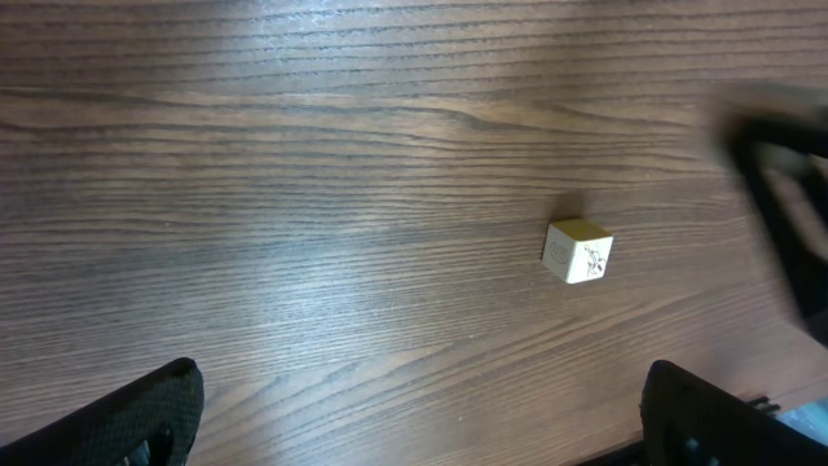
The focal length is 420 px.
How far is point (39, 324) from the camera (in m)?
0.19
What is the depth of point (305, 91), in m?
0.19
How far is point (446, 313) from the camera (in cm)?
28.1
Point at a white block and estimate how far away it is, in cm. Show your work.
Pixel: (578, 241)
Opposite edges: (544, 243), (607, 258)
Span in pixels = √((607 - 544)² + (258 - 243)²) = 65 px
Real span ≈ 4.0 cm
Depth = focal length · real span / span in pixels = 420 · 4.0 / 65 = 25.8 cm
